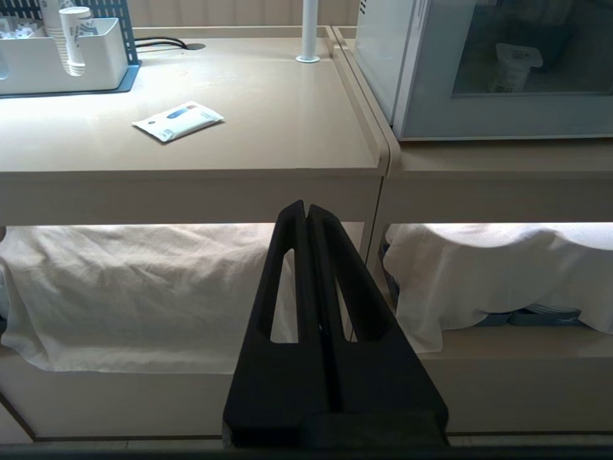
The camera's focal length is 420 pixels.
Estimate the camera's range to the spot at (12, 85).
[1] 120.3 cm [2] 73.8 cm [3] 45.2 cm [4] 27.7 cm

[2]

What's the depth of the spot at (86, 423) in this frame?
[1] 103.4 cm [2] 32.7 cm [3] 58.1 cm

[1]

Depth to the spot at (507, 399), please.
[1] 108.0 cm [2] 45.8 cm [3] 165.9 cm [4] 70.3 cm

[1]

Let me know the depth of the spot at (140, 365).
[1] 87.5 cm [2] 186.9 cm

[1]

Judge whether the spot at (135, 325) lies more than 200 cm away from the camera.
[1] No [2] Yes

[1]

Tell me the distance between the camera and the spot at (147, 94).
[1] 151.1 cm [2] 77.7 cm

[2]

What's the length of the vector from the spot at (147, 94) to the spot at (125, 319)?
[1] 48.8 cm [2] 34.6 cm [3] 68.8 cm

[1]

